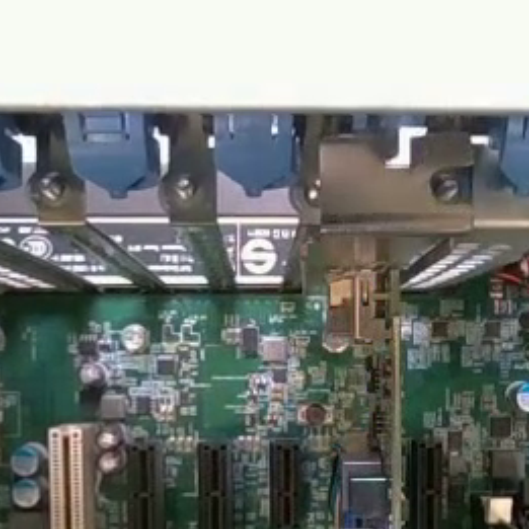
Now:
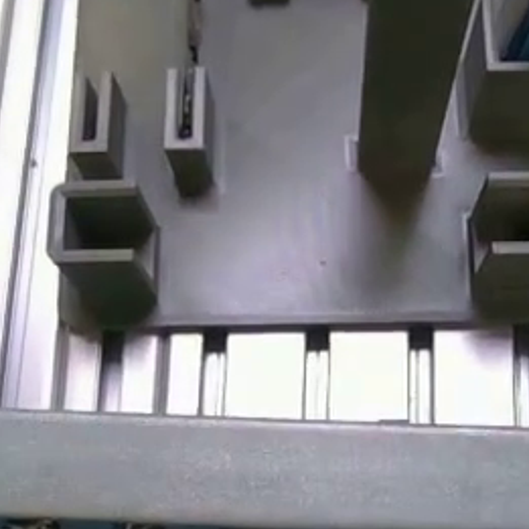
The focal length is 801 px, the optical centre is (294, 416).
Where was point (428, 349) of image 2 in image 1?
hidden
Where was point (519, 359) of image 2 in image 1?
hidden
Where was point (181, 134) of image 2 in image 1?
out of view
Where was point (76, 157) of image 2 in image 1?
out of view
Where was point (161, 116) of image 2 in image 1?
out of view
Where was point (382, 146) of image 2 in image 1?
out of view
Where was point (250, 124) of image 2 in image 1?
out of view
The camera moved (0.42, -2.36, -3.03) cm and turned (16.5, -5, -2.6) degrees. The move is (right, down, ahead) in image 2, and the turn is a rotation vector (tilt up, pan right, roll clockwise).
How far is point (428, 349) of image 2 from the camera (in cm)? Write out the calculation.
Same point in image 1: hidden, so can't triangulate
Depth ≈ 30.3 cm
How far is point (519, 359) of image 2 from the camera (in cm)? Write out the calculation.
Same point in image 1: hidden, so can't triangulate
Depth ≈ 30.2 cm
